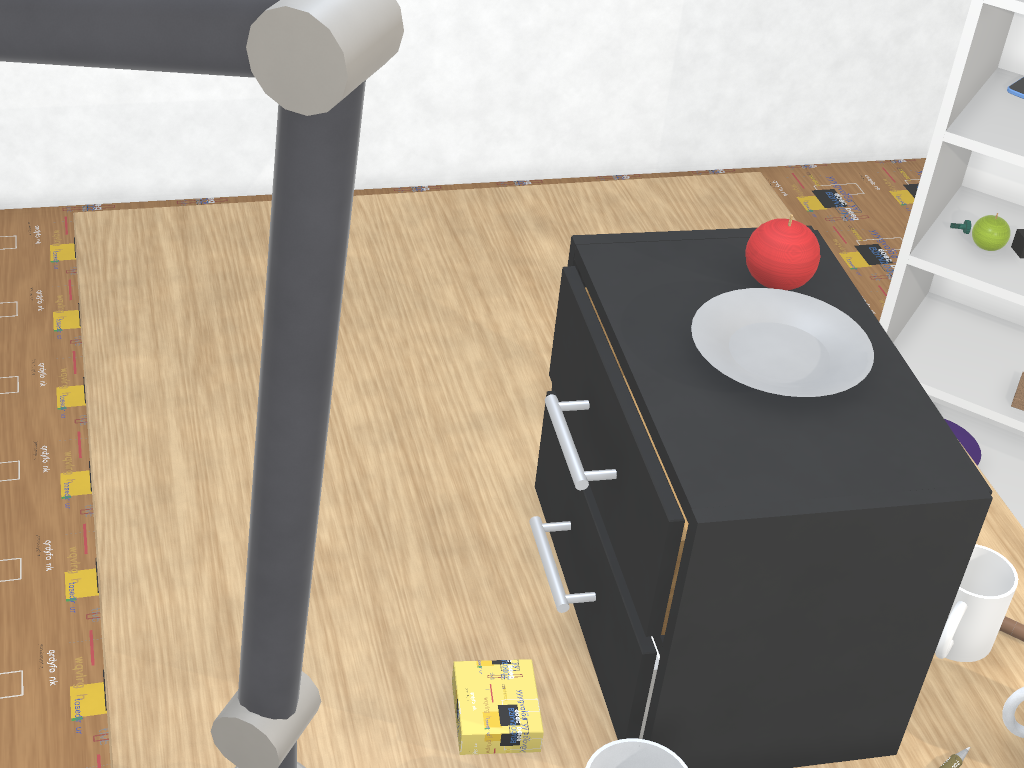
| closer to viewer the spot at pixel column 755, row 274 vs the spot at pixel column 231, row 724 | The spot at pixel column 231, row 724 |
| closer to viewer the box at column 496, row 707 vs the spot at pixel column 1018, row 514 | The box at column 496, row 707 |
| closer to viewer the spot at pixel column 697, row 600 vs the mug at column 978, row 612 | The spot at pixel column 697, row 600 |
